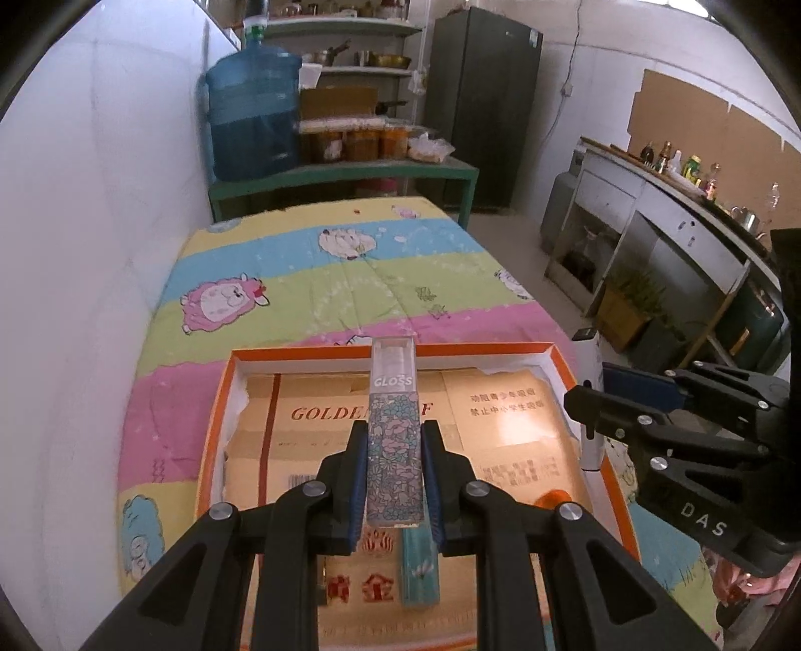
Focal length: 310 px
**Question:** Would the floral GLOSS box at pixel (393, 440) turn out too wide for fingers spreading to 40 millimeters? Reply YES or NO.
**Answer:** NO

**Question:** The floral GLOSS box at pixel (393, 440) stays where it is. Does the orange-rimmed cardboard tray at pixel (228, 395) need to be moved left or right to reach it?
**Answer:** right

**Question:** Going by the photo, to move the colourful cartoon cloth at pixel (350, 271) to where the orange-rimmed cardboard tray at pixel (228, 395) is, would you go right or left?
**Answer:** left

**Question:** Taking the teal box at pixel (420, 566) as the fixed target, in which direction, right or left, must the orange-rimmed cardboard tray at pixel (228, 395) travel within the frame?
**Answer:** right

